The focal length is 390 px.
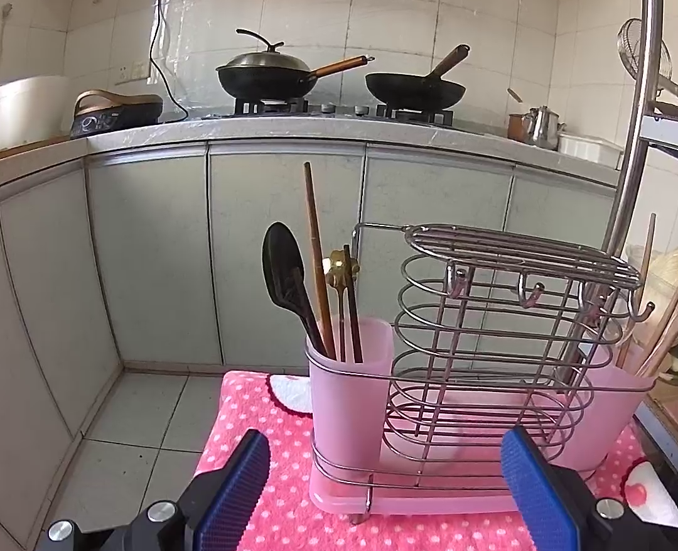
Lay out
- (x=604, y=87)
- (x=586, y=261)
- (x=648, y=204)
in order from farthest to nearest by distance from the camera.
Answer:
(x=604, y=87) > (x=648, y=204) > (x=586, y=261)

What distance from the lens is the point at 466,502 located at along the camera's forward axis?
26.7cm

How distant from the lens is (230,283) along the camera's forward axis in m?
1.05

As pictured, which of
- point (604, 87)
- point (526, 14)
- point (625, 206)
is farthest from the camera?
point (526, 14)

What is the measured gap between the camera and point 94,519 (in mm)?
648

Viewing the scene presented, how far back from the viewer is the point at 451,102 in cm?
109.5

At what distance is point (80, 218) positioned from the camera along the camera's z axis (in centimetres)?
89.9

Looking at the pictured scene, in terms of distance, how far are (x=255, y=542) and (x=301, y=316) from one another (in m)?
0.20

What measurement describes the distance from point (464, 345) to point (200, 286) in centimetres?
81.6

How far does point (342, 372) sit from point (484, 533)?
207 millimetres

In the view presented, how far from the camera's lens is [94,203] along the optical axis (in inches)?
36.91

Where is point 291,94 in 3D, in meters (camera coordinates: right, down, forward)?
(-0.159, -0.565, 1.109)

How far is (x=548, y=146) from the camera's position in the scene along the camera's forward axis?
3.716ft

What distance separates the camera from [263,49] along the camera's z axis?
1292 millimetres

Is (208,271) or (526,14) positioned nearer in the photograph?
(208,271)

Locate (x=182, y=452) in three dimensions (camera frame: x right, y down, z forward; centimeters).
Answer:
(-43.4, 45.0, 89.8)

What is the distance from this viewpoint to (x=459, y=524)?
0.907 feet

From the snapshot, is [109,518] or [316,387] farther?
[109,518]

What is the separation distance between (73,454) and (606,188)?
171.2cm

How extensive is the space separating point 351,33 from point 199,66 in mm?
590

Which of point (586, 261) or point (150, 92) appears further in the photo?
point (150, 92)

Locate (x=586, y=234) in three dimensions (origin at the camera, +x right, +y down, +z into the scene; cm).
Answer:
(74.0, -15.0, 100.2)

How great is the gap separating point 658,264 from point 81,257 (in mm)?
1322
